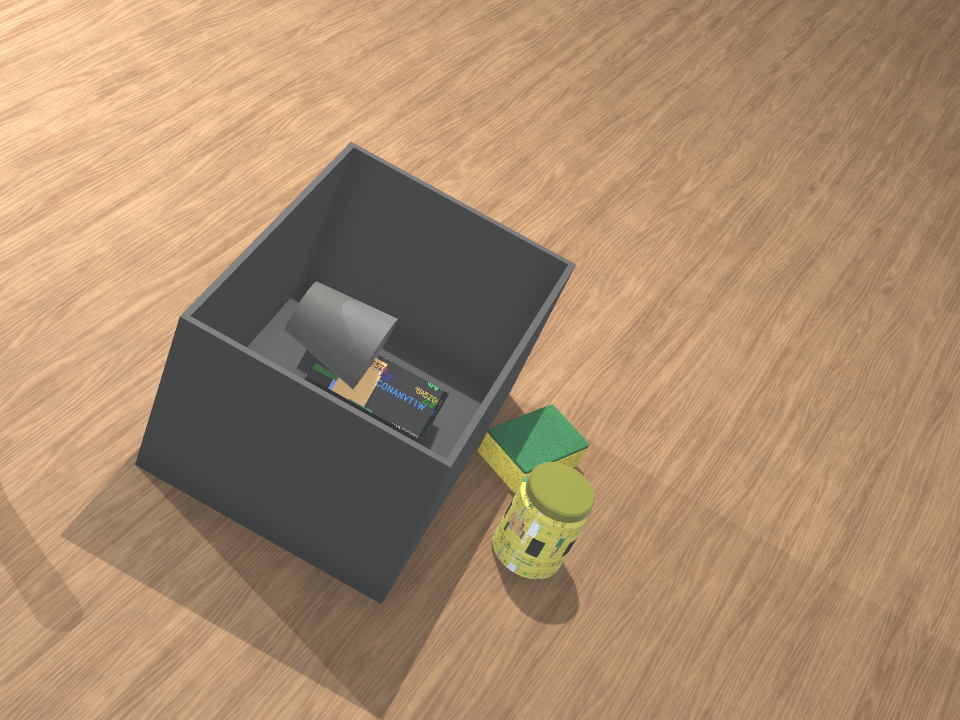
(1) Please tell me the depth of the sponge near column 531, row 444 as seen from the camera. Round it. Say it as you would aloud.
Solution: One hundred seventy-nine centimetres.
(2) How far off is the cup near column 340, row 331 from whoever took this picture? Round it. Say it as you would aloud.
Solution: One hundred sixty-two centimetres.
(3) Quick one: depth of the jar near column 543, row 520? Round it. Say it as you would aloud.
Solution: One hundred sixty-three centimetres.
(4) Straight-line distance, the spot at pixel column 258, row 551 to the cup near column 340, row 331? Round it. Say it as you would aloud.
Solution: Twenty-five centimetres.
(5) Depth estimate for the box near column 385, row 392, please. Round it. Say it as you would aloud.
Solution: One hundred seventy centimetres.
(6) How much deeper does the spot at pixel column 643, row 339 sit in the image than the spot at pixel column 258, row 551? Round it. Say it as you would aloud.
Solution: Forty-nine centimetres.
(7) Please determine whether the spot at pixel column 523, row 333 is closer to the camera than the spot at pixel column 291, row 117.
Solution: Yes.
